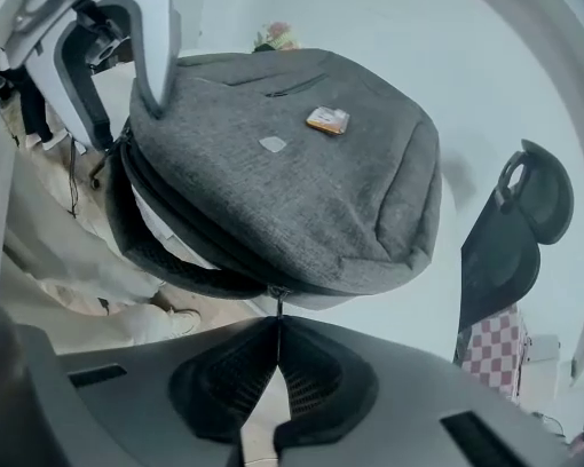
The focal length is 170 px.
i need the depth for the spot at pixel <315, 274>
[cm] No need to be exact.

approx. 11 cm

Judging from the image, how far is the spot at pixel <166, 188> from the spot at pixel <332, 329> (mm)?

approx. 136 mm

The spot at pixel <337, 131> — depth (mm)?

approx. 167 mm

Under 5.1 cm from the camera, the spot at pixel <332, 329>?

no

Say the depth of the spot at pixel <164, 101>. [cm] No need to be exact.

approx. 8 cm

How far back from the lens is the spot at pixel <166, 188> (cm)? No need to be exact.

approx. 10 cm

